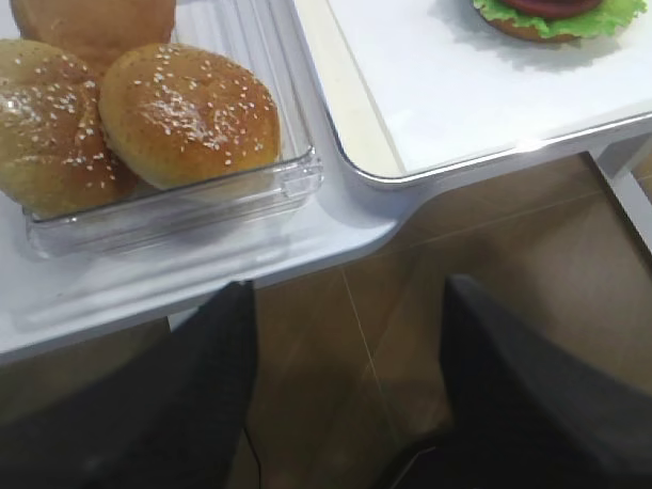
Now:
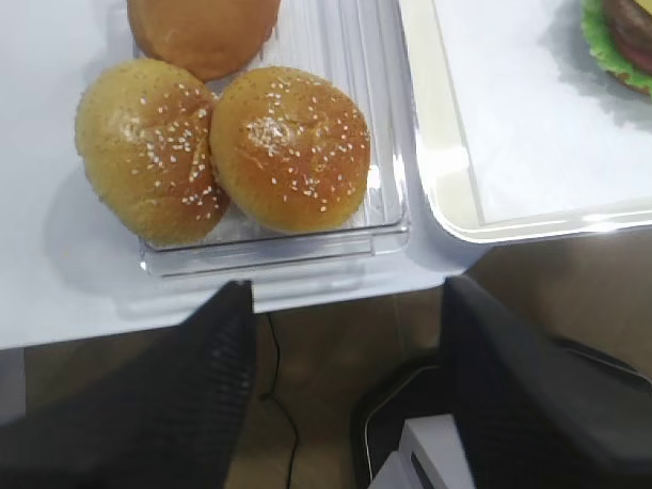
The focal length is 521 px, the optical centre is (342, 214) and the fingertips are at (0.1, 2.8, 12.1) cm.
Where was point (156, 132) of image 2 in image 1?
[33, 89]
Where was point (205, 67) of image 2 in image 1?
[100, 61]
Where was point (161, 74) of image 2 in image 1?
[42, 46]
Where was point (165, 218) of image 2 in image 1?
[49, 180]
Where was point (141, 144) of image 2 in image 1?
[15, 99]
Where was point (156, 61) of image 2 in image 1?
[39, 42]
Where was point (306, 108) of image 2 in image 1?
[199, 67]
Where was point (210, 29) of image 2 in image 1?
[101, 22]
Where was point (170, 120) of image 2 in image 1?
[50, 81]
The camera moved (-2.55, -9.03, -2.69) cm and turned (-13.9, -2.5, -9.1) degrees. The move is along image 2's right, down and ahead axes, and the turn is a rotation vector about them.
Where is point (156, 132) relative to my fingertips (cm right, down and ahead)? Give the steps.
Same point in image 1: (33, 89)
Lens distortion: small
Without the rotation = (33, 89) rotated by (13.9, 2.5, 9.1) degrees = (68, -102)
Disparity in y = -102 - 132 = -234 px
Pixels from centre = -102 - 214 = -316 px
Depth = (focal length × move down - pixels from centre × move ahead) / disparity = (521 × (-9.03) - (-316) × (-2.69)) / (-234) = (-4704.63 - 850.04) / (-234) = -5554.67 / (-234) = 23.7 cm
Right of the camera = (x - centre x) × depth / focal length = (156 - 342) × 23.7 / 521 = -8.5 cm
Down from the camera = (y - centre y) × depth / focal length = (132 - 214) × 23.7 / 521 = -3.7 cm
From the fingertips = (right, down, depth) - fingertips = (-8.5, -3.7, 23.7) - (0.1, 2.8, 12.1) = (-8.6, -6.5, 11.6) cm
Between the fingers? no
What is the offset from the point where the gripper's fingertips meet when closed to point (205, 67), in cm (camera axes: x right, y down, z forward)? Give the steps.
Same point in image 1: (100, 61)
Lens distortion: small
Without the rotation = (100, 61) rotated by (13.9, 2.5, 9.1) degrees = (141, -125)
Disparity in y = -125 - 67 = -192 px
Pixels from centre = -125 - 214 = -339 px
Depth = (focal length × move down - pixels from centre × move ahead) / disparity = (521 × (-9.03) - (-339) × (-2.69)) / (-192) = (-4704.63 - 911.91) / (-192) = -5616.54 / (-192) = 29.3 cm
Right of the camera = (x - centre x) × depth / focal length = (205 - 342) × 29.3 / 521 = -7.7 cm
Down from the camera = (y - centre y) × depth / focal length = (67 - 214) × 29.3 / 521 = -8.3 cm
From the fingertips = (right, down, depth) - fingertips = (-7.7, -8.3, 29.3) - (0.1, 2.8, 12.1) = (-7.8, -11.1, 17.2) cm
Between the fingers? no
